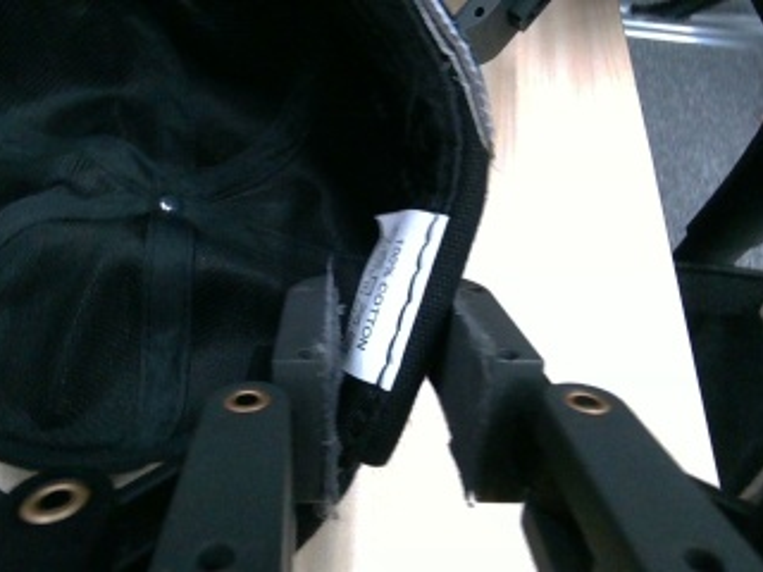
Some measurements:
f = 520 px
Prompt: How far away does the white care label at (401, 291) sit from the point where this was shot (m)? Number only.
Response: 0.094

